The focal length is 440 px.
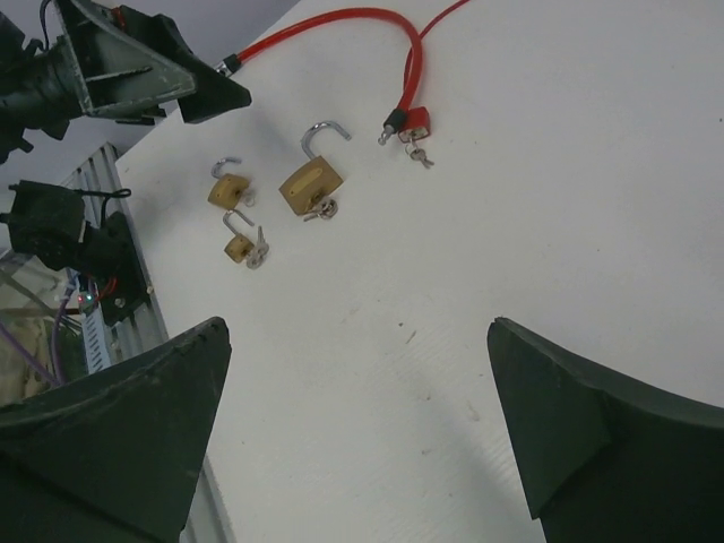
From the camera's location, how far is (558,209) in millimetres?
392

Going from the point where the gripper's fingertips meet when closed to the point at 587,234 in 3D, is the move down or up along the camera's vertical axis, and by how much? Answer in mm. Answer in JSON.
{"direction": "up", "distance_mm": 51}

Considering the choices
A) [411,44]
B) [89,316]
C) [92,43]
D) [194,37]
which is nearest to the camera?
[92,43]

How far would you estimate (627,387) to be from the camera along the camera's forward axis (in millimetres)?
88

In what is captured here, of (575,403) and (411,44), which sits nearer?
(575,403)

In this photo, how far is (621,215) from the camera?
1.203 feet

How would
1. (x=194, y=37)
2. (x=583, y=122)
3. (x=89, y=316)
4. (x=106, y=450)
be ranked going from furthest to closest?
(x=194, y=37) > (x=89, y=316) > (x=583, y=122) > (x=106, y=450)

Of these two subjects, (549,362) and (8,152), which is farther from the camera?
(8,152)

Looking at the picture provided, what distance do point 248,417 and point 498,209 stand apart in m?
0.316

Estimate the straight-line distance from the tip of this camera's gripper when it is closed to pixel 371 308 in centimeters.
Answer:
28.0

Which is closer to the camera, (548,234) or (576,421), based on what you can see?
(576,421)

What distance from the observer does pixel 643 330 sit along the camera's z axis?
325 millimetres

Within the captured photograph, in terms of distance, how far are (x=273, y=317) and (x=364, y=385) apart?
5.33 inches

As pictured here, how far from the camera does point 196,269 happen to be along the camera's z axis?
556 millimetres

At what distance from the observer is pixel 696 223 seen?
1.116ft

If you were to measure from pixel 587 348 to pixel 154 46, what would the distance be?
0.464 meters

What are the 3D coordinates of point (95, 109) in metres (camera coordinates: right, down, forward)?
(-0.200, -0.124, 0.325)

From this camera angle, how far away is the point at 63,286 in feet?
2.192

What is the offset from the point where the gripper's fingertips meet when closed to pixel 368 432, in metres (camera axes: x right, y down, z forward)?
(0.005, 0.118, 0.229)

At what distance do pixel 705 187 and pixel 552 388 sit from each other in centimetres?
35.2

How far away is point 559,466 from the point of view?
9.7 cm

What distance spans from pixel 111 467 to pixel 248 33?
875mm

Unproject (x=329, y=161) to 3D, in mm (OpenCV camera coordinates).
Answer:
(-42, -139, 540)

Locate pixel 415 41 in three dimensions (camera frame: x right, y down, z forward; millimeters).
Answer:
(65, -292, 549)

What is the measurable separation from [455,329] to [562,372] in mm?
293

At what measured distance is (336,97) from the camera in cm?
58.7

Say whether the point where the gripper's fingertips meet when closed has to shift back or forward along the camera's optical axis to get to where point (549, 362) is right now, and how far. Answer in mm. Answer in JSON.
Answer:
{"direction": "back", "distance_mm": 47}
